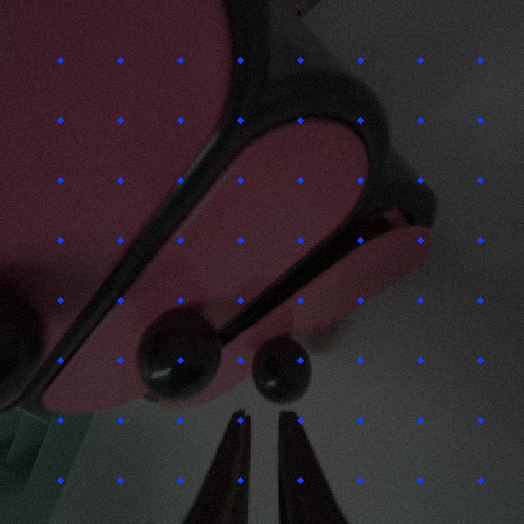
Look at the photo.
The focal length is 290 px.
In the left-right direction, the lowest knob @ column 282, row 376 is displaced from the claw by 1.0 cm to the right.
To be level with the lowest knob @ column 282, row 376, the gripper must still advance 3.1 cm.
